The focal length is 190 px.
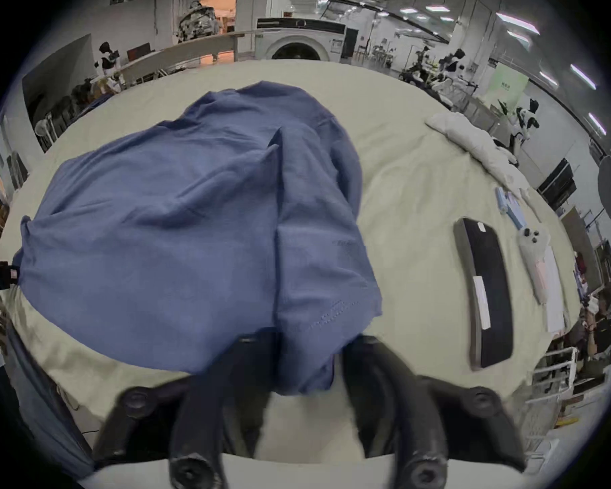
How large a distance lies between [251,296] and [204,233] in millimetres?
53

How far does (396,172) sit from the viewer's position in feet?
0.643

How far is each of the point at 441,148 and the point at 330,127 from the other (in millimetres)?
234

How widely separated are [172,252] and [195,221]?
27mm

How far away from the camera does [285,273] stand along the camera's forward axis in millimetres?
101

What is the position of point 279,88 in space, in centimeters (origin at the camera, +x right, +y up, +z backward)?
(-3.6, 20.9, -20.1)

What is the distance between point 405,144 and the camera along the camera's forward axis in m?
0.237

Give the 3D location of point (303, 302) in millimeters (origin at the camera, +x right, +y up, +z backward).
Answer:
(-1, -29, -94)

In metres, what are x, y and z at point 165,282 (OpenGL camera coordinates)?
(-0.089, -0.024, -0.099)

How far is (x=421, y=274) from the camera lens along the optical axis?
141mm

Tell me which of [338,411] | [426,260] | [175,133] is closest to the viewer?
[338,411]

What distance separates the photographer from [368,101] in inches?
12.33

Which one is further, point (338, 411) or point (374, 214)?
point (374, 214)

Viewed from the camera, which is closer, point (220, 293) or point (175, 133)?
point (220, 293)

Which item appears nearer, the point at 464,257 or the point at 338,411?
the point at 338,411

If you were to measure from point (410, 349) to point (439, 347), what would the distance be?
0.030 metres

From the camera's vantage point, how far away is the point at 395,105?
0.331 metres

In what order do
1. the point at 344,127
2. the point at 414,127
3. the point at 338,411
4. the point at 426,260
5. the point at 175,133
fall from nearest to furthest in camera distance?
the point at 338,411 < the point at 426,260 < the point at 175,133 < the point at 344,127 < the point at 414,127

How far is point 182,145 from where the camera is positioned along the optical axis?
0.523 feet

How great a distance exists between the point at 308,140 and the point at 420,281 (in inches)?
5.76

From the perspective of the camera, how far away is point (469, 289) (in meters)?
0.136

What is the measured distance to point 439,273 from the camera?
5.62 inches

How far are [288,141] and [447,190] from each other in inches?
8.33
